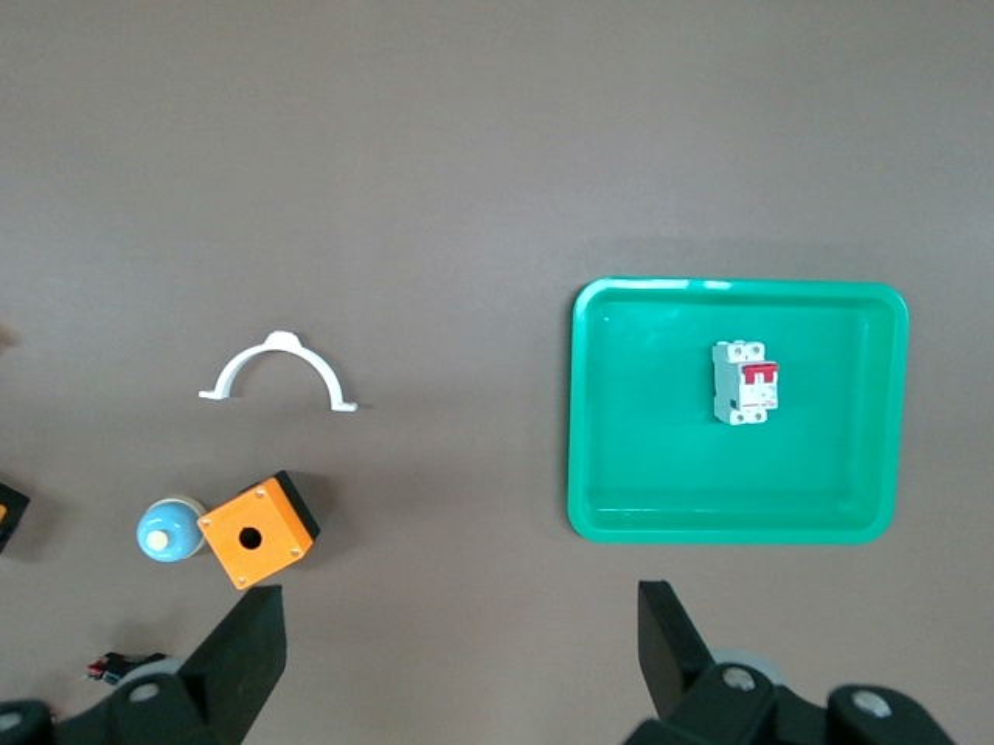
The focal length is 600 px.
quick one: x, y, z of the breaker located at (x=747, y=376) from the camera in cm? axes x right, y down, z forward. (22.6, 0.1, 54.7)
